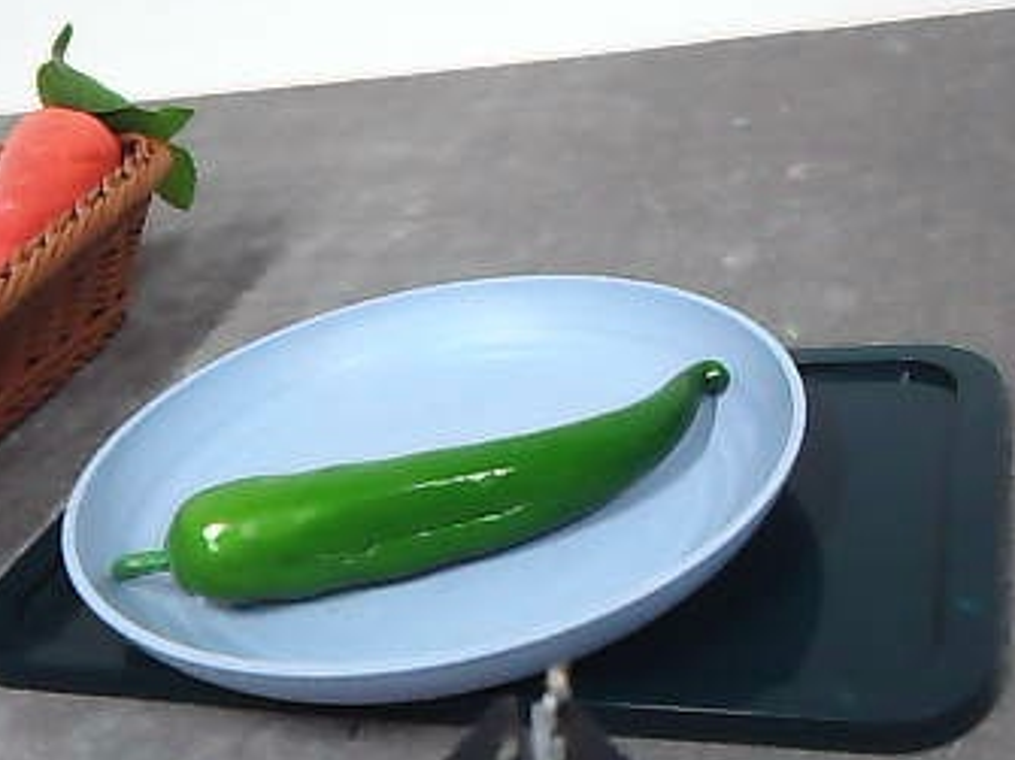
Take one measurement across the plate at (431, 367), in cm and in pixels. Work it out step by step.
Real size: about 18.6 cm
Edge pixels: (72, 582), (804, 399)
Size in the image = sqrt((804 - 72)^2 + (582 - 399)^2) = 755 px
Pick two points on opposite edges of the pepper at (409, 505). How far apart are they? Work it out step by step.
Real size: about 15.0 cm
Edge pixels: (130, 577), (679, 437)
Size in the image = sqrt((679 - 130)^2 + (577 - 437)^2) = 567 px
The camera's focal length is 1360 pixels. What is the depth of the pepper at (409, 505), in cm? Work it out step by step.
Distance = focal length * real size / size in the image = 1360 * 15.0 / 567 = 36.0 cm
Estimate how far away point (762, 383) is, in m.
0.364
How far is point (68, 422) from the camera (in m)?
0.482
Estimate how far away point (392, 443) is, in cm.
41.2
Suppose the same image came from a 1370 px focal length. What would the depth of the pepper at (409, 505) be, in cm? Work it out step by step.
Distance = focal length * real size / size in the image = 1370 * 15.0 / 567 = 36.2 cm
